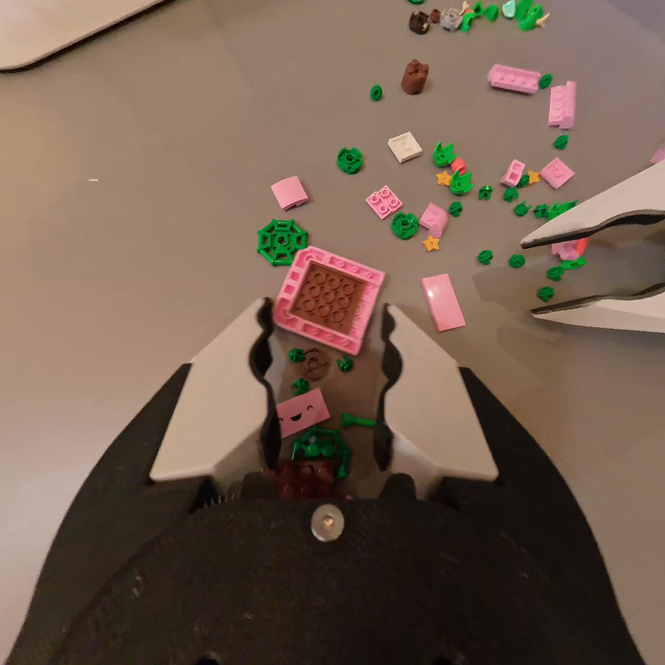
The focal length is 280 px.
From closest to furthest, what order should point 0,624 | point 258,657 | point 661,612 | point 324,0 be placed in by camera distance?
point 258,657
point 0,624
point 661,612
point 324,0

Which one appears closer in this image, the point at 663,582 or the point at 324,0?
the point at 663,582

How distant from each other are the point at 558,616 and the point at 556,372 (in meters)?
0.153

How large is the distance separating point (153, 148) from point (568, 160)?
272 millimetres

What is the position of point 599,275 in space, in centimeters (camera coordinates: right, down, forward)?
(16.8, -3.6, 17.5)

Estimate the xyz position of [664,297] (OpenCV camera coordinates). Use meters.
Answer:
(0.137, -0.014, 0.116)

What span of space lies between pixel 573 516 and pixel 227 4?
32.6 cm

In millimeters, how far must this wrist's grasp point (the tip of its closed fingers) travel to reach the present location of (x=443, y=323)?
63

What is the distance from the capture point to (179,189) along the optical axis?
6.40 inches

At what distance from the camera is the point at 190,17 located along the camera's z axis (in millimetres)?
191

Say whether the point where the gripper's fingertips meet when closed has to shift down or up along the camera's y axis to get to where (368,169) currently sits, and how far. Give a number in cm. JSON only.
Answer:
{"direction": "up", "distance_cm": 8.9}

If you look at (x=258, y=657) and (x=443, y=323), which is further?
(x=443, y=323)

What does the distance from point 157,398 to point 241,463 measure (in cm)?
3.4

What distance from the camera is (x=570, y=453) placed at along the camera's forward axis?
149 millimetres

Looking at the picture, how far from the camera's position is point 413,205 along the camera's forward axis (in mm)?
175

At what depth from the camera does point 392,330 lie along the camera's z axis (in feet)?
0.388

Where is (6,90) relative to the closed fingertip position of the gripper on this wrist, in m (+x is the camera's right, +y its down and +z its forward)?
(-0.194, -0.129, 0.013)

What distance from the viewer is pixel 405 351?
99 millimetres

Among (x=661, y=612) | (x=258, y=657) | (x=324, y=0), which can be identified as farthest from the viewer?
(x=324, y=0)

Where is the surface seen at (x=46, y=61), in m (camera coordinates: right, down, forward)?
(-0.177, -0.167, 0.172)

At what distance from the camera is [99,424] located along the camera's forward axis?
0.434 ft

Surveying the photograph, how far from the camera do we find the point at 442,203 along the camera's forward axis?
17.7cm

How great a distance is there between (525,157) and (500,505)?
0.746ft

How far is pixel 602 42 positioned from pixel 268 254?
322 millimetres

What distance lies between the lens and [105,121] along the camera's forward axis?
16.7cm

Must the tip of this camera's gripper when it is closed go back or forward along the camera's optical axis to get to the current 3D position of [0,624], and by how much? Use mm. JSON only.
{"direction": "back", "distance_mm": 40}

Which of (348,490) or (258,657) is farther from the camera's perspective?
(348,490)
